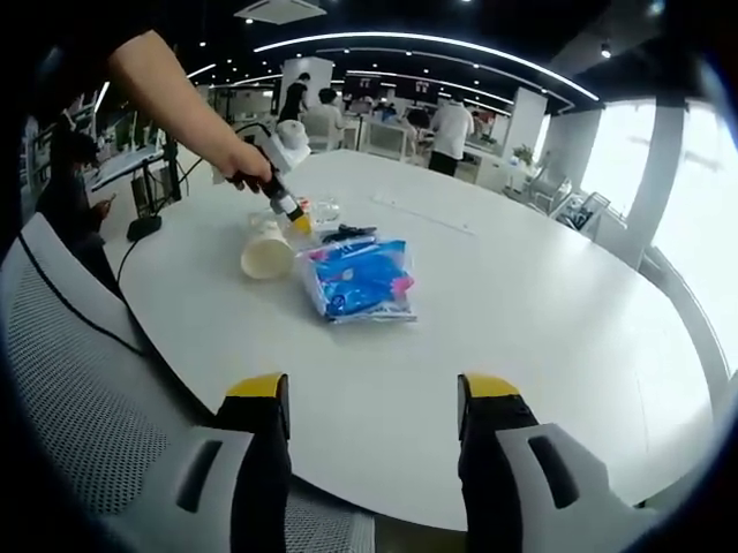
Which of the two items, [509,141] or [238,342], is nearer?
[238,342]

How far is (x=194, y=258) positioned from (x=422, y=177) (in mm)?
837

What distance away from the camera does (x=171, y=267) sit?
11.97 inches

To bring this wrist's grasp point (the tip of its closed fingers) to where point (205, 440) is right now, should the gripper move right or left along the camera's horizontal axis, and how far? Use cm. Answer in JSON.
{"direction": "left", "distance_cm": 6.2}

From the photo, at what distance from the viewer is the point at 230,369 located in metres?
0.209

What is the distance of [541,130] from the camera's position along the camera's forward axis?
383.0 cm

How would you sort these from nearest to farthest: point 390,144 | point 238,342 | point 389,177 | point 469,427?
point 469,427 < point 238,342 < point 389,177 < point 390,144

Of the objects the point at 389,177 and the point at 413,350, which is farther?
the point at 389,177

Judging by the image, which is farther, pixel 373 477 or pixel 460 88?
pixel 460 88

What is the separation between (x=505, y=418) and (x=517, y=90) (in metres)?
6.133

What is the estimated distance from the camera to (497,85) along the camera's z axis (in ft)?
12.600

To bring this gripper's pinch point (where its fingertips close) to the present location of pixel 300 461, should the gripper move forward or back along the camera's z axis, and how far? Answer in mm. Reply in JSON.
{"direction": "forward", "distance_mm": 25}

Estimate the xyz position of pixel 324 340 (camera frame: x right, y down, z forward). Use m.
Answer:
(-0.055, 0.077, 0.264)

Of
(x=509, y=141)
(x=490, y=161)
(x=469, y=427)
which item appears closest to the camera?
(x=469, y=427)

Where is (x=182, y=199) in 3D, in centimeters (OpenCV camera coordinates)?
(-52.5, -19.9, 50.0)

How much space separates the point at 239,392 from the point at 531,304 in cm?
44.4

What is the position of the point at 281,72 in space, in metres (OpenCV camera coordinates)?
(-2.105, -4.626, 3.911)

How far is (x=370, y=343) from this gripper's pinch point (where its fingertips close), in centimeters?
14.6

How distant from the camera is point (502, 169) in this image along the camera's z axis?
8.417ft

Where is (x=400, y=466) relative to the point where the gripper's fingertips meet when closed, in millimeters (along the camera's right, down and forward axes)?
(13, 113, 34)

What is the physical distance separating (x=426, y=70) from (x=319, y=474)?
644.9 centimetres

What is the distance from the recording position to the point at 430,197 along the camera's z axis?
716 millimetres

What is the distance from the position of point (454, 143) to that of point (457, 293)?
262.6 centimetres

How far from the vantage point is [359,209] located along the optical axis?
0.564m

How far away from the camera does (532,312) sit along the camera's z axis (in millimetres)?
352

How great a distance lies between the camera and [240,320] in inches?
10.29

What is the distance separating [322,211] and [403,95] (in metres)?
3.200
